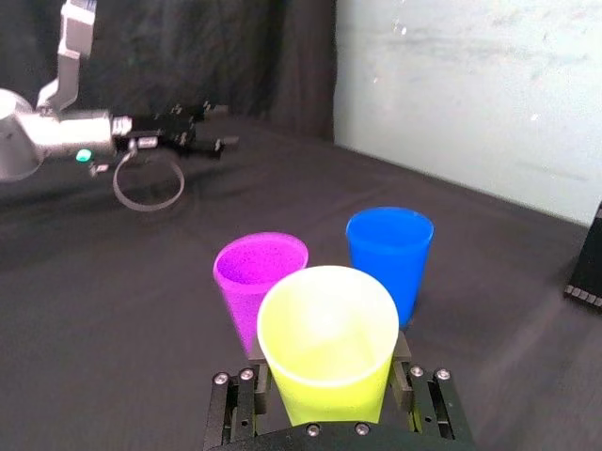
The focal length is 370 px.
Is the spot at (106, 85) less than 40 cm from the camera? no
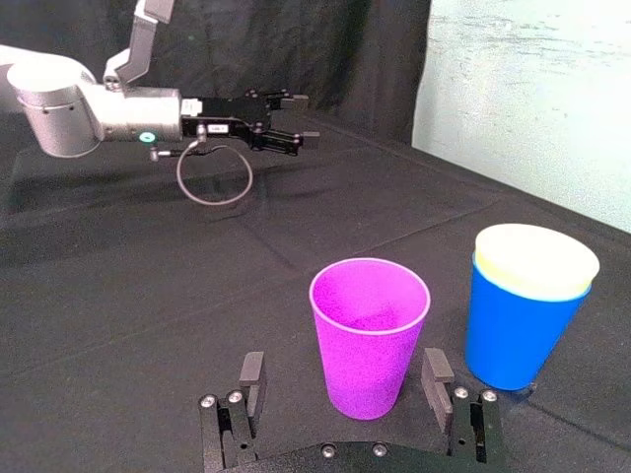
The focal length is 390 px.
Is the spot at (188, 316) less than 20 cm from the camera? no
